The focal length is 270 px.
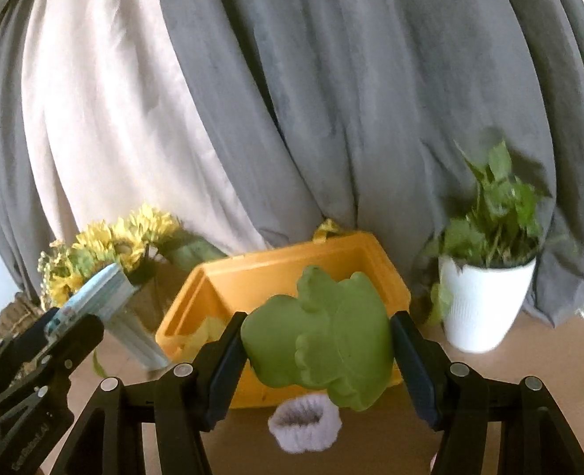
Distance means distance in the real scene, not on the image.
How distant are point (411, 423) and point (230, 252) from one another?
1.285ft

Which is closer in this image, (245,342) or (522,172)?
(245,342)

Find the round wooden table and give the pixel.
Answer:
[559,381]

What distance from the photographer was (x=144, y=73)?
35.0 centimetres

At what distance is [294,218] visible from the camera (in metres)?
0.425

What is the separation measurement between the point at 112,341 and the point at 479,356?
2.395ft

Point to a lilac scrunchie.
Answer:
(305, 423)

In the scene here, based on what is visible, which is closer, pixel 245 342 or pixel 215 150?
pixel 245 342

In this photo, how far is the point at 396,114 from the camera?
29.6 centimetres

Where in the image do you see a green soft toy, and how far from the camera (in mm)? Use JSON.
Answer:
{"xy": [325, 337], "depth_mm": 84}

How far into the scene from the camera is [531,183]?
0.271m

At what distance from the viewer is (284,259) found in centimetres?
41.7

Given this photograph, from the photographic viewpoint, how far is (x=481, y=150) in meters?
0.294

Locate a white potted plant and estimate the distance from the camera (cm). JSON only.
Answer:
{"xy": [484, 306], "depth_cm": 25.5}

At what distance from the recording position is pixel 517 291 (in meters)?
0.235

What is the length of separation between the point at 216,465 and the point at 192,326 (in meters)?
0.191

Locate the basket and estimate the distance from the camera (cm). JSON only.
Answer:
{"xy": [281, 271], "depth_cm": 42.3}

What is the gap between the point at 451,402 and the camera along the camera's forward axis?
2.17 inches

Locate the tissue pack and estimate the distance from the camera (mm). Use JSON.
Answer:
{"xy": [96, 297], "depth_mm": 159}

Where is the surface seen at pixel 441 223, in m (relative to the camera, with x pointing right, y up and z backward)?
(0.267, 0.026, -0.436)

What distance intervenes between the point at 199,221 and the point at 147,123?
190mm

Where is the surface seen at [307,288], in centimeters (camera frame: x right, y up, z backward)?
(0.5, -1.7, -9.2)

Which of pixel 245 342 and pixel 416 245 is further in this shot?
pixel 416 245
